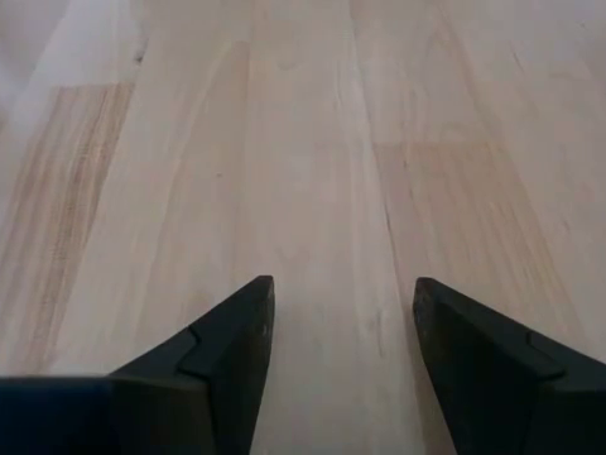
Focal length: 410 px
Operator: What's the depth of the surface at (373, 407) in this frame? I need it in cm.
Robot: Somewhere near 9.9 cm.
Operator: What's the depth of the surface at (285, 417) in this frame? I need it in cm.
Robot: Somewhere near 9.9 cm.
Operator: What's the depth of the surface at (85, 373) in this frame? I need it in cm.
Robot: Somewhere near 10.7 cm.
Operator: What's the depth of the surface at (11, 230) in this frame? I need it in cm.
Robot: Somewhere near 13.3 cm.
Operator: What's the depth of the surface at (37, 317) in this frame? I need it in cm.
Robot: Somewhere near 11.6 cm.
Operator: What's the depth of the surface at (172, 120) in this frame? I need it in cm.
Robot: Somewhere near 15.8 cm.
